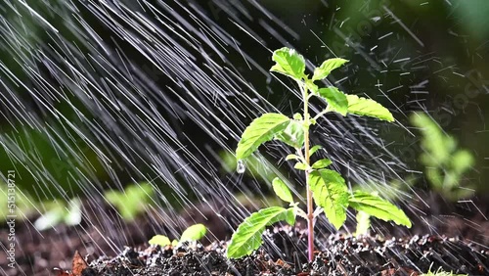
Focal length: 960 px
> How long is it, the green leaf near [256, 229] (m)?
0.056 metres
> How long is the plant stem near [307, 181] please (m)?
0.125 metres
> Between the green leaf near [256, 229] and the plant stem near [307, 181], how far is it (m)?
0.048 metres
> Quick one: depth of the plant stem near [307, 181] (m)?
0.662 metres
